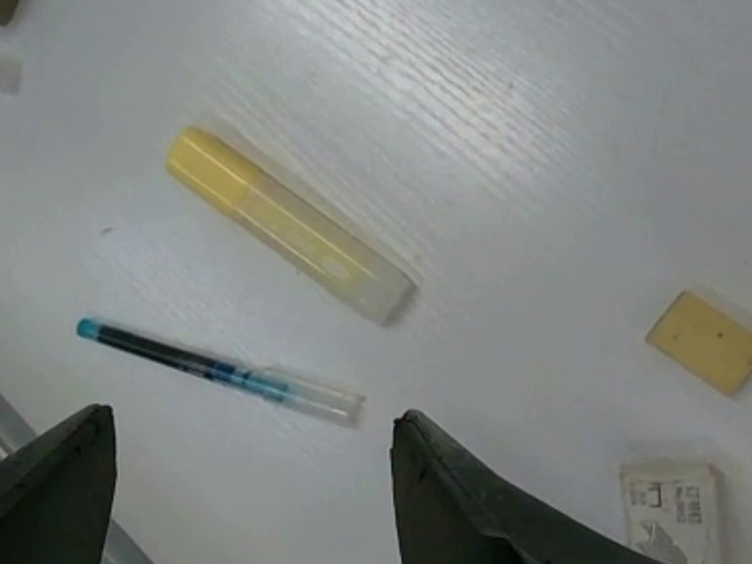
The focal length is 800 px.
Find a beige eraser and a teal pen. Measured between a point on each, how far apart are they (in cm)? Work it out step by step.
Beige eraser: at (698, 335), depth ≈ 27.1 cm
Teal pen: at (278, 386), depth ≈ 34.5 cm
Offset in the image plane ≈ 14.6 cm
Depth offset = 34.5 − 27.1 = 7.4 cm
Straight-line distance = √(offset in the image plane² + depth offset²) = √(14.6² + 7.4²) = 16.4 cm
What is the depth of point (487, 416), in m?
0.314
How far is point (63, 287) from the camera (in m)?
0.391
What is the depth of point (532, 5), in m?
0.293
